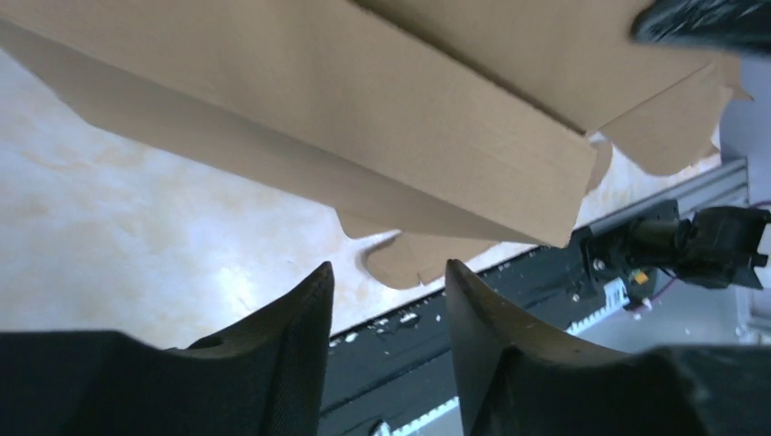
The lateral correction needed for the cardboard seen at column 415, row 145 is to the right.
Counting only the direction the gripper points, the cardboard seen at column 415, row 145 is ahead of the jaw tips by 4.9 centimeters.
